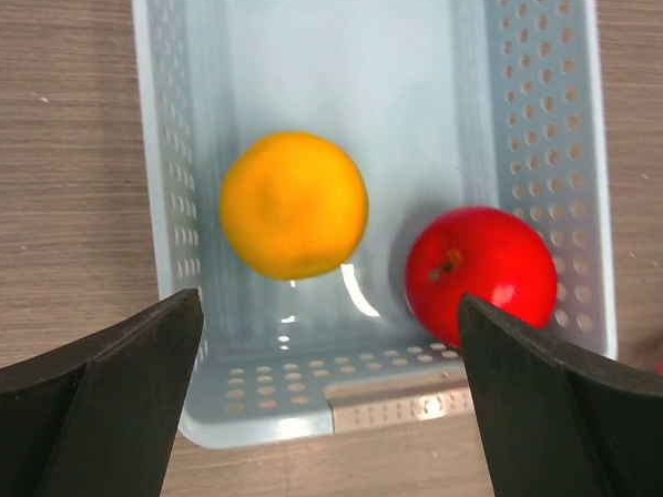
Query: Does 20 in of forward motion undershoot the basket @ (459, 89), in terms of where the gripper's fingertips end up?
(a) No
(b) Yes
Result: a
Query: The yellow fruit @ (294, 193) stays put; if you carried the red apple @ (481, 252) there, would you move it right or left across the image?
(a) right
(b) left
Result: b
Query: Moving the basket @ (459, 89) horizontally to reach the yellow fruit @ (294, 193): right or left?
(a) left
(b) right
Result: a
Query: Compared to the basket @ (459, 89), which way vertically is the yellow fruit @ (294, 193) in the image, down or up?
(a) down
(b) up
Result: a
